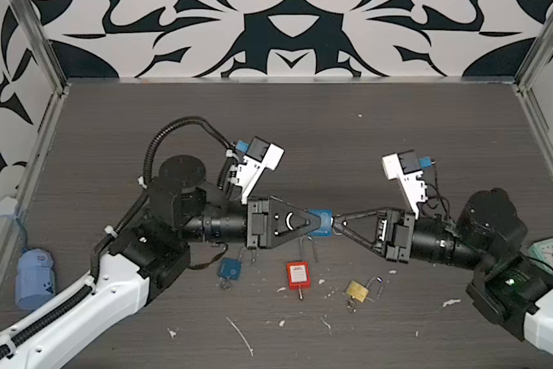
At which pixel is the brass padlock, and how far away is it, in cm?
(359, 291), 89.8 cm
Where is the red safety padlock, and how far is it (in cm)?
(298, 274), 89.8 cm
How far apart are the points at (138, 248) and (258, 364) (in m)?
0.371
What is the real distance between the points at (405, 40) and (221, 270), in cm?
69.8
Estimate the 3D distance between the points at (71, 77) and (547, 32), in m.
1.179
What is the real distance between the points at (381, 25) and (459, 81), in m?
0.286
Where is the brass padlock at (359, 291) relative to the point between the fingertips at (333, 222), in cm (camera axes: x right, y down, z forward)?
7.6, 16.6, 22.0
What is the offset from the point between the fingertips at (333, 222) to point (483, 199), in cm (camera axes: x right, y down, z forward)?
16.6, -4.4, -9.2
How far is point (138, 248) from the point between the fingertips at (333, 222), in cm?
26.2
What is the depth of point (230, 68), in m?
1.261
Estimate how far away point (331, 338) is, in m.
0.852
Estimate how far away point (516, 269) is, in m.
0.606
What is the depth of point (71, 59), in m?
1.236
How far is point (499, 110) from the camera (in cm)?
123.4
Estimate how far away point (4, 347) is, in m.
0.442
